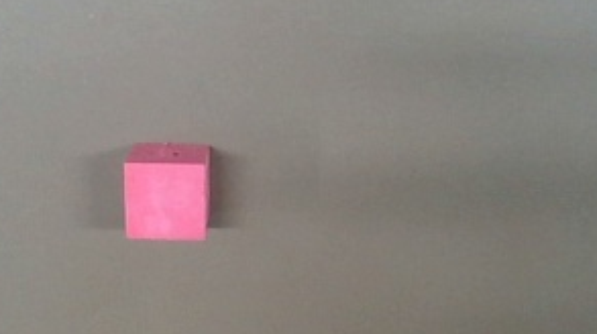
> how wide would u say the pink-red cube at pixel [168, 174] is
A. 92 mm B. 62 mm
B
